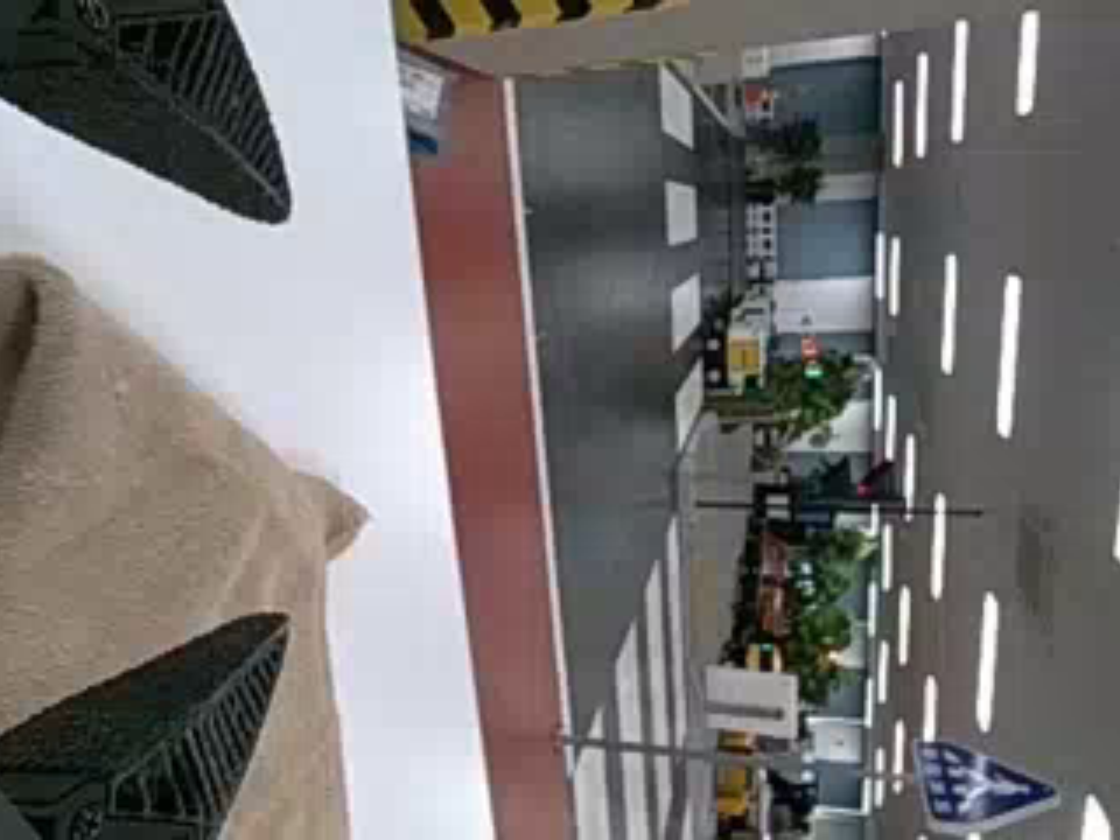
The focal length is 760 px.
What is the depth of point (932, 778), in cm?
299.2
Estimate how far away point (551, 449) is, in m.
3.44
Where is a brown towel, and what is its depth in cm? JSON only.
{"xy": [145, 530], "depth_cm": 26.4}
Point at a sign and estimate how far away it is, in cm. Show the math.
Position in the image: (981, 796)
Opposite edges: (918, 789), (1055, 789)
Size in the image = 1055 - 918 = 137 px
Physical size ≈ 49.7 cm
Distance = focal length * physical size / size in the image = 760 * 49.7 / 137 = 275.7 cm
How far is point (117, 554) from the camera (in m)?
0.26
